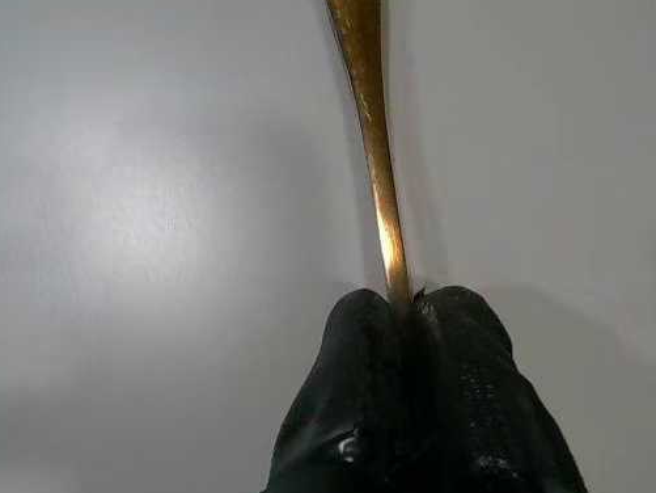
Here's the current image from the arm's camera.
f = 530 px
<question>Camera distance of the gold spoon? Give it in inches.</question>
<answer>approx. 4.5 inches</answer>
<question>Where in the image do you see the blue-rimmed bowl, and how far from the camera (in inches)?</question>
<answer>not visible</answer>
